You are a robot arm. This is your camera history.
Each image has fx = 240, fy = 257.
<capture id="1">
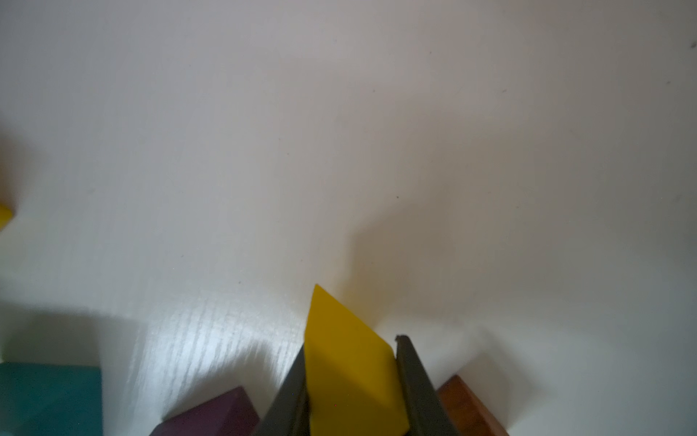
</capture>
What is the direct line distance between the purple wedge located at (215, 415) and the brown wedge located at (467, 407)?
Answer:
10.8 centimetres.
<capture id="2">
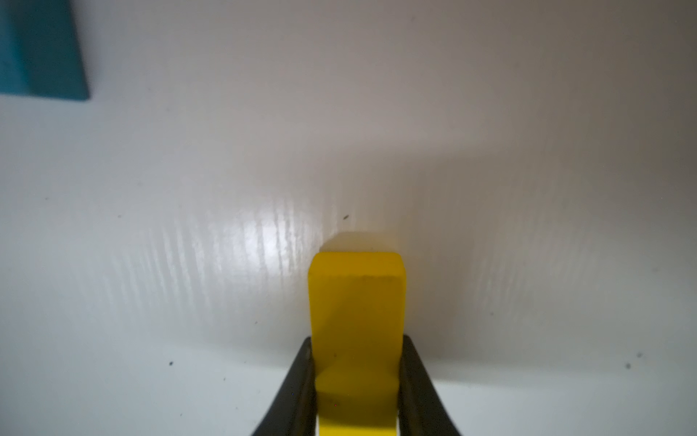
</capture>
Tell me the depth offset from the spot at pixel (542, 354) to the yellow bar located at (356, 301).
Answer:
-2.7 centimetres.
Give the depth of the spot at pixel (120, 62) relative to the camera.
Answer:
7.3 centimetres.
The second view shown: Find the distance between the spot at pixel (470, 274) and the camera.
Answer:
9.4 centimetres.
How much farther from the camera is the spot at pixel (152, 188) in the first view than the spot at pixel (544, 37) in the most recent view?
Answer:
3.0 centimetres.
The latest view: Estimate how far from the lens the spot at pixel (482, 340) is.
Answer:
10.1 centimetres.
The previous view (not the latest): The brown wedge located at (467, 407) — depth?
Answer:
10.6 centimetres.
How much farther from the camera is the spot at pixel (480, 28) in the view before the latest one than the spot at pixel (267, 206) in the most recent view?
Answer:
2.5 centimetres.
